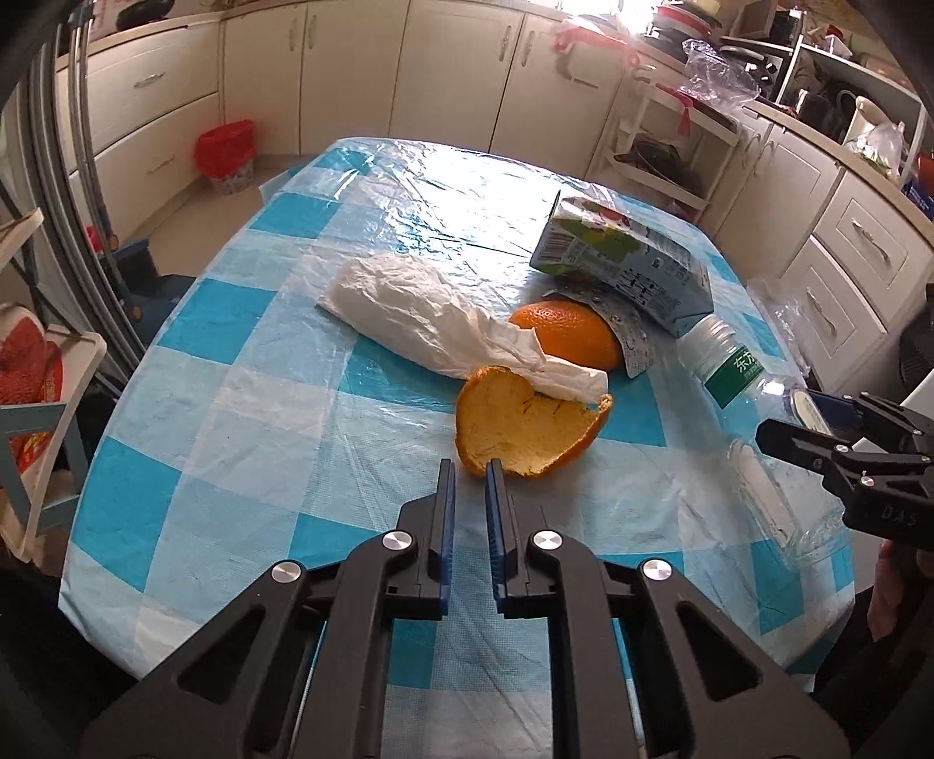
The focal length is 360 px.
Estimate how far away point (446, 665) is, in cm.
9.2
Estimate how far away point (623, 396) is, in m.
0.179
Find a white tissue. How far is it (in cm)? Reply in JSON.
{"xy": [397, 301], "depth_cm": 16.5}
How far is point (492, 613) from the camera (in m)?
0.107
